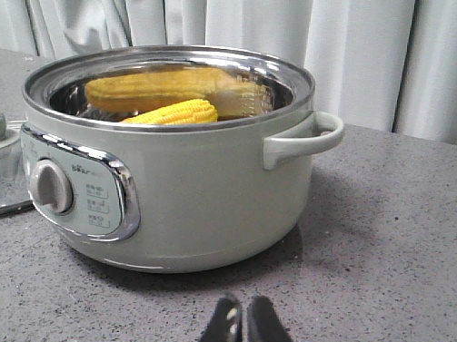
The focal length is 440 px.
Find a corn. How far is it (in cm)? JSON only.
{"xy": [140, 92], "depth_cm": 45.8}
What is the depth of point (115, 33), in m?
0.821
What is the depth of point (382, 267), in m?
0.376
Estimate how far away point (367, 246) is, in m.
0.401
